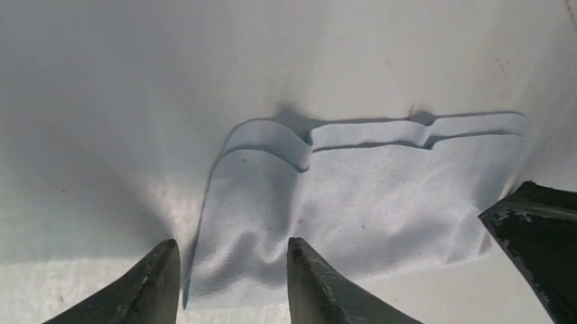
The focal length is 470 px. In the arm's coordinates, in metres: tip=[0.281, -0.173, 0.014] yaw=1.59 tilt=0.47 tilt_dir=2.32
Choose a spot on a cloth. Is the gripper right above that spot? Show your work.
Cloth: pixel (360, 201)
Going straight down, the gripper lands at: (221, 231)
Gap right in the image ≈ 0.054 m
Gap up in the image ≈ -0.001 m
Image right, in the arm's axes = (cos(yaw), sin(yaw)) = (cos(1.59), sin(1.59)) = (-0.019, 1.000)
Image up, in the arm's axes = (-sin(yaw), cos(yaw)) = (-1.000, -0.019)
Move = gap right × image right + gap up × image up = 0.054 × (-0.019, 1.000) + (-0.001) × (-1.000, -0.019) = (0.000, 0.054) m
New position = tip + move = (0.281, -0.173) + (0.000, 0.054) = (0.281, -0.119) m
Distance to move = √(0.000² + 0.054²) = 0.054 m
Lined up (within 0.02 m)? 0.054 ≥ 0.02, so no
